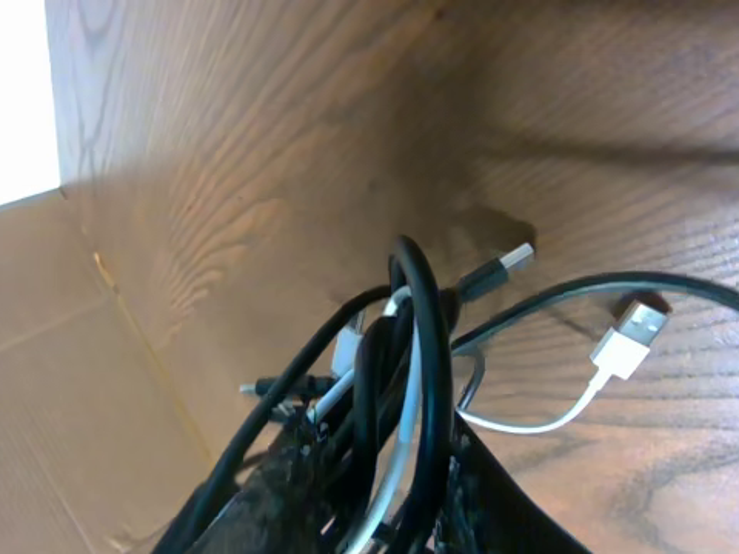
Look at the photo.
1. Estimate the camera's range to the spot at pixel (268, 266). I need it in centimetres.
37.5 centimetres.
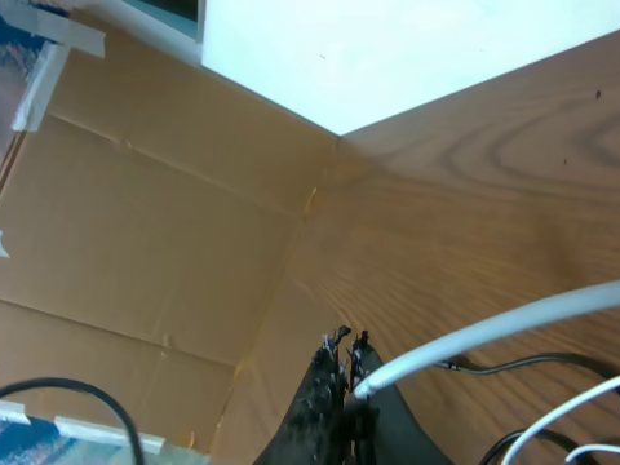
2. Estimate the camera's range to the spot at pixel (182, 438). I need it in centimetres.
98.3 centimetres.
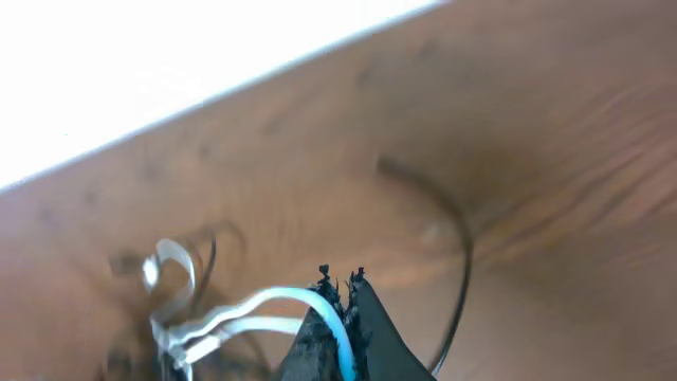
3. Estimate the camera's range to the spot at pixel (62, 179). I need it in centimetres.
53.6 centimetres.
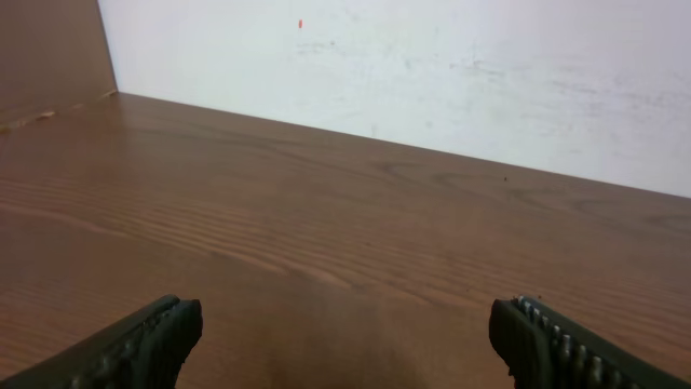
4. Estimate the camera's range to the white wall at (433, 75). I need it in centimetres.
54.9 centimetres.
